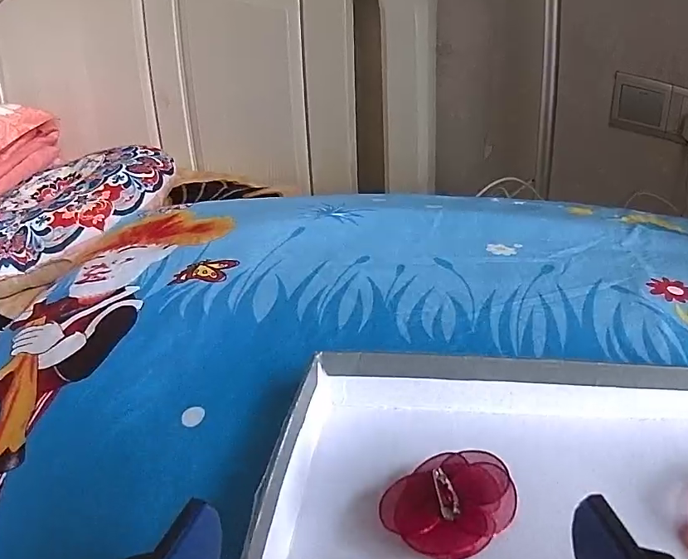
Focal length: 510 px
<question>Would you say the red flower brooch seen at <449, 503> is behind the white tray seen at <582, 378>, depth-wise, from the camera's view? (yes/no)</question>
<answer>no</answer>
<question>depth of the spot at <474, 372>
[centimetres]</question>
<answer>approximately 21.1 cm</answer>
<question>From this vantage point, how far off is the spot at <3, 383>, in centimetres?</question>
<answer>approximately 27.5 cm</answer>
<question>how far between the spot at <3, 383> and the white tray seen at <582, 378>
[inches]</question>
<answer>approximately 13.2 in</answer>
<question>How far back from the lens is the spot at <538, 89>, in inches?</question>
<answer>approximately 27.0 in</answer>
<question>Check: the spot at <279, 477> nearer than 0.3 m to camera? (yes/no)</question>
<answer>yes</answer>
